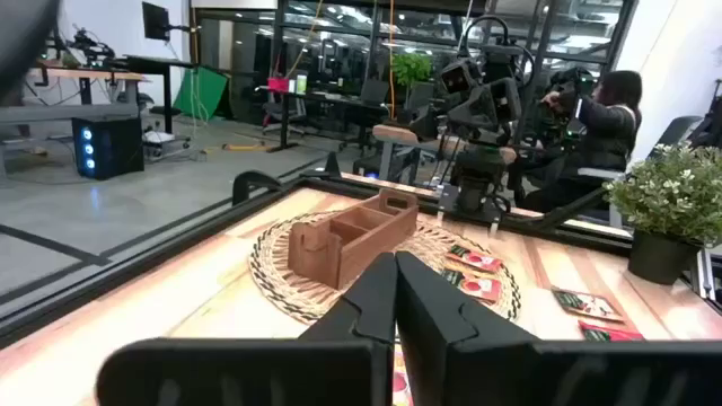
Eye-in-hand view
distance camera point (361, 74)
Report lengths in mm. 4304mm from the camera.
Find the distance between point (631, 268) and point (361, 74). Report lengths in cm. Looks like 407.3cm.
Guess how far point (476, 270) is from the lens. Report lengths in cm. Approximately 53.8cm.
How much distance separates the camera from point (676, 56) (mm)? Looks like 3264mm.
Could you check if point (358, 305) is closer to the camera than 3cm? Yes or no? no
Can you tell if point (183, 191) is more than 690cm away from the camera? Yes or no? no
